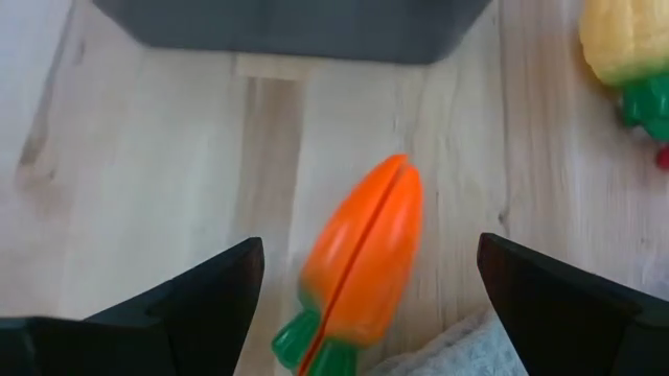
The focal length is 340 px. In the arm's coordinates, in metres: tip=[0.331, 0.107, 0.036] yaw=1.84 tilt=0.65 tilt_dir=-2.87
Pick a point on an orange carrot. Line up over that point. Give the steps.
Orange carrot: pixel (360, 260)
Spot straight below the gripper: (367, 254)
Offset right in the image ~ -0.003 m
Offset up in the image ~ -0.002 m
Image right, in the arm's axes = (cos(yaw), sin(yaw)) = (cos(1.84), sin(1.84)) = (-0.266, 0.964)
Image up, in the arm's axes = (-sin(yaw), cos(yaw)) = (-0.964, -0.266)
Move = offset right * image right + offset up * image up = -0.003 * (-0.266, 0.964) + (-0.002) * (-0.964, -0.266) = (0.003, -0.002) m
Goal = tip + move = (0.331, 0.107) + (0.003, -0.002) = (0.334, 0.105) m
Distance to move = sqrt(0.003**2 + (-0.002)**2) = 0.004 m
Lined up before the move (within 0.02 m)? 0.004 < 0.02, so yes
